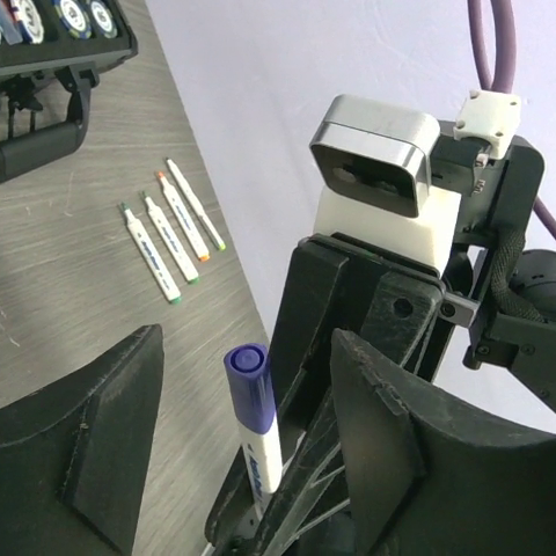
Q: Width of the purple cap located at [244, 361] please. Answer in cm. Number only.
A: 1.1
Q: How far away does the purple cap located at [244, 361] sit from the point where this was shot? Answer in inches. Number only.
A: 5.3
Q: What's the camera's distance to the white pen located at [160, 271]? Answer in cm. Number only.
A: 49.9
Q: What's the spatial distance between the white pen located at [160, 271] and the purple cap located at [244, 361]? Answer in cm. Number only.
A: 37.6
